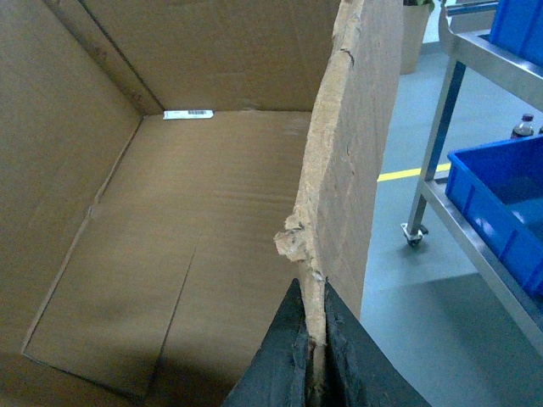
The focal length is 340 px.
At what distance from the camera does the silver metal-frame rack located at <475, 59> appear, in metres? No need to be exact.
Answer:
I'd estimate 0.78m.
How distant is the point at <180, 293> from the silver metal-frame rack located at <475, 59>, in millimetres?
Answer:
My estimate is 838mm.
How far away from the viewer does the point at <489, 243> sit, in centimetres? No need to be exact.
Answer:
Around 94cm.
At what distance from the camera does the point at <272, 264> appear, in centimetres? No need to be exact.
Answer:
It's about 29cm away.
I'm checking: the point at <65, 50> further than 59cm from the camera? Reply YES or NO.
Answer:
NO.
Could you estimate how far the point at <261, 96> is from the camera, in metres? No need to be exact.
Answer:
Depth: 0.36m.
